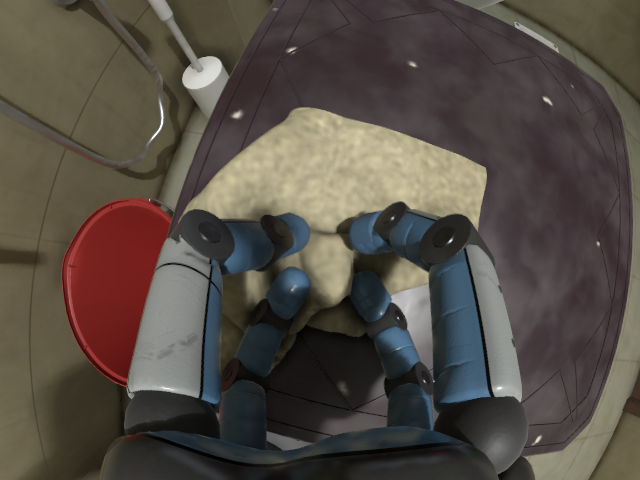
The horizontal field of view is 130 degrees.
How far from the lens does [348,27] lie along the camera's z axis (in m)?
0.178

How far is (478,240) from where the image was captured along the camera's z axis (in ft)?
0.221

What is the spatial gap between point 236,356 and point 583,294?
251 mm

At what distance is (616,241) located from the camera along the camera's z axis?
0.507ft

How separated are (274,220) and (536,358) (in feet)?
0.662

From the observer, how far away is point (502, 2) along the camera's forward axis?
648 millimetres

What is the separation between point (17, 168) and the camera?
0.710 ft

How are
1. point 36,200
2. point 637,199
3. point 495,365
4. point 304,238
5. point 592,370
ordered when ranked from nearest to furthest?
point 495,365, point 304,238, point 592,370, point 36,200, point 637,199

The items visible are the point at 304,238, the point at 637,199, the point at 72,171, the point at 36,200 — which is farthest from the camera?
the point at 637,199

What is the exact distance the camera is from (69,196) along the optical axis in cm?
33.5

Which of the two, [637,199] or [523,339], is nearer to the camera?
[523,339]

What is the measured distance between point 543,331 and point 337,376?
0.497ft

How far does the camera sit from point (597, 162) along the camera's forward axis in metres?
0.162

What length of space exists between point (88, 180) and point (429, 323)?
0.540 m

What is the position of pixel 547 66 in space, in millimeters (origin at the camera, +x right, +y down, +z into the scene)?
(221, -168, 173)

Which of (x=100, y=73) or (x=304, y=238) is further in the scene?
(x=100, y=73)

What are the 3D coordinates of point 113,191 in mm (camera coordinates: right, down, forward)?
(-404, -95, 444)

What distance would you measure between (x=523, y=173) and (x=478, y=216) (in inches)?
2.45

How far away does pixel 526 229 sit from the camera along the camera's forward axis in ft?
0.521

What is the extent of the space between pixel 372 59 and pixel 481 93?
0.285ft

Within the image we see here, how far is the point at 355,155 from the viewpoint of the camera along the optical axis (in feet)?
0.515

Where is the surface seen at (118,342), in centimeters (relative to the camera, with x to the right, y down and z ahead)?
(-35.7, 18.2, 38.9)

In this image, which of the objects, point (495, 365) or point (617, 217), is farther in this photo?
point (617, 217)
